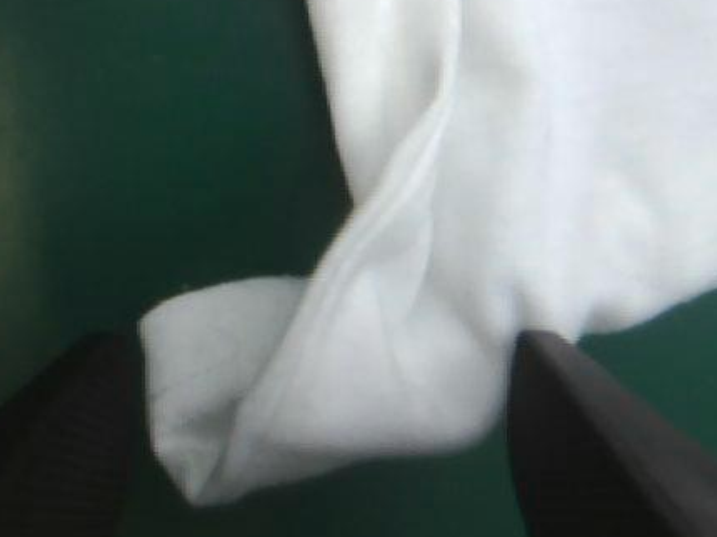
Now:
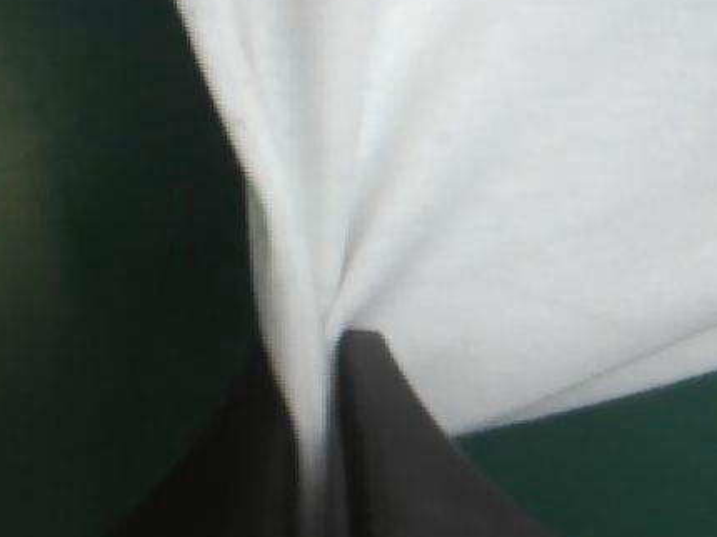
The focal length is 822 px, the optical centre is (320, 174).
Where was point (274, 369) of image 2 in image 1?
on the gripper
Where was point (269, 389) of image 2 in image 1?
on the gripper
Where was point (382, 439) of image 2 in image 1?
on the gripper
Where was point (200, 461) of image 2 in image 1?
on the gripper
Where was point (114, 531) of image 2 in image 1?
on the gripper
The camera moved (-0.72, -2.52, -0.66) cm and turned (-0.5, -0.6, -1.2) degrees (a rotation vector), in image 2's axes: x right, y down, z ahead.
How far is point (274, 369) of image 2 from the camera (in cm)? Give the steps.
Match in image 1: it moves with the camera, so can't triangulate
Depth ≈ 10.2 cm
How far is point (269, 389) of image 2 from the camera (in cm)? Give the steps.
Match in image 1: it moves with the camera, so can't triangulate
Depth ≈ 9.7 cm
